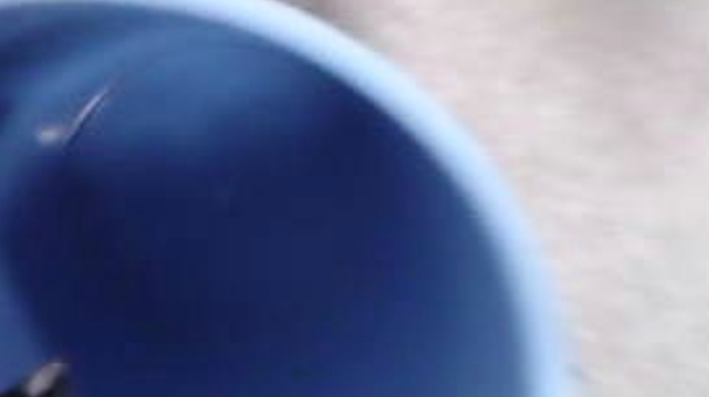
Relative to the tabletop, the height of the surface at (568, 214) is 0.0 cm.
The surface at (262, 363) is 1.7 cm above the tabletop.
